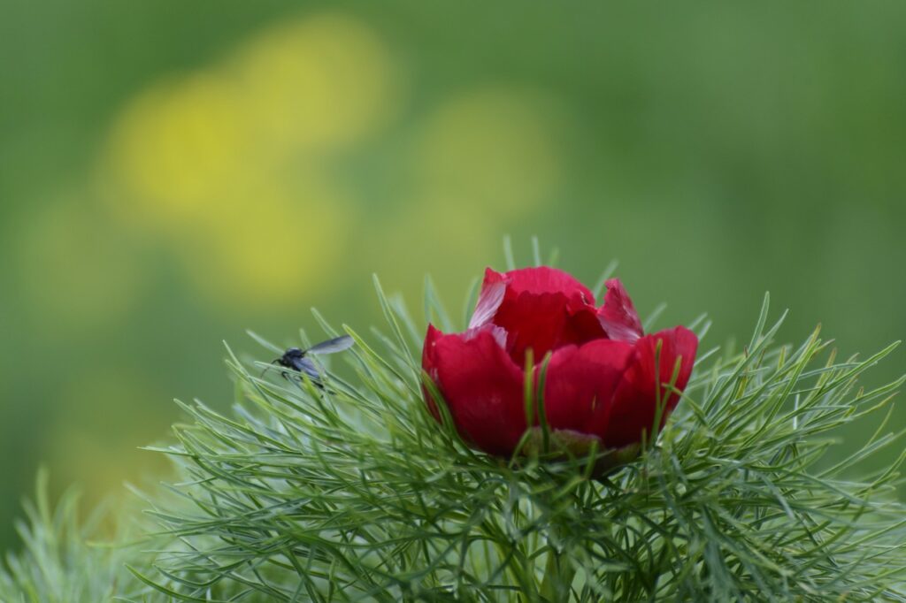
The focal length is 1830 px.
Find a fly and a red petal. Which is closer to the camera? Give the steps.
Fly: at (306, 362), depth ≈ 36.3 cm
Red petal: at (478, 387), depth ≈ 32.3 cm
Comparison: 32.3 < 36.3
Closer to the camera: red petal
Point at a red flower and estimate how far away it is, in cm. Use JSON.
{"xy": [577, 365], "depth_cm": 32.0}
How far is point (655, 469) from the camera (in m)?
0.330
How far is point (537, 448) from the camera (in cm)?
32.5
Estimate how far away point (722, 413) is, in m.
0.354
